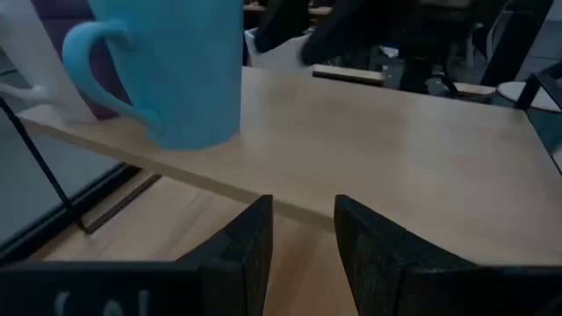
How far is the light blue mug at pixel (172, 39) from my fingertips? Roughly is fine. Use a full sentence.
The gap from the gripper tips to the light blue mug at pixel (172, 39) is around 11 cm.

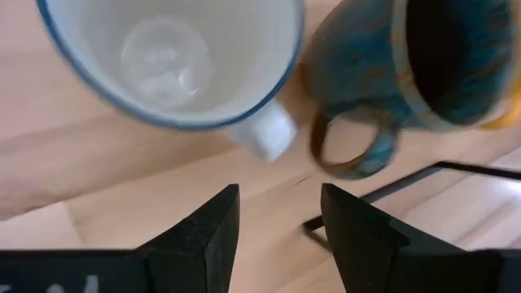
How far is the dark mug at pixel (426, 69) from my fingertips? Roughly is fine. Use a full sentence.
The gap from the gripper tips to the dark mug at pixel (426, 69) is around 16 cm.

